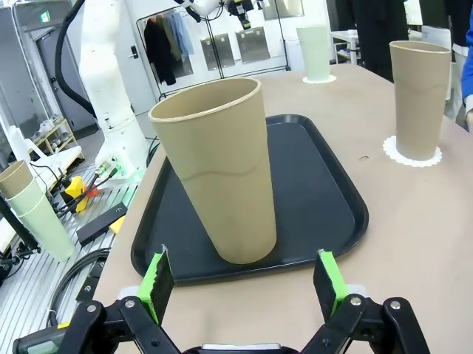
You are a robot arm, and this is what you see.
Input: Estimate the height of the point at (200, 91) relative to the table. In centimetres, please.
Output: 15.4 cm
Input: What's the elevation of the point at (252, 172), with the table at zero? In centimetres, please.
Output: 10.4 cm
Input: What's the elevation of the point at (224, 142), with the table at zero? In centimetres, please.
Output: 13.6 cm
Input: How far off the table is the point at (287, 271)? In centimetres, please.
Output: 0.0 cm
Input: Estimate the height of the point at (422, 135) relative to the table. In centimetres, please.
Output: 4.2 cm
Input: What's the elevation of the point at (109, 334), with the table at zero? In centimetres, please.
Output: 12.6 cm
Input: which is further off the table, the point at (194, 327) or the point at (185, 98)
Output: the point at (185, 98)
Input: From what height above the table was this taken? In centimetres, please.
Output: 21.1 cm
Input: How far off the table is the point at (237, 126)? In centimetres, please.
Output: 14.4 cm
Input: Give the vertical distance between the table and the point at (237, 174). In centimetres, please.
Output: 10.8 cm
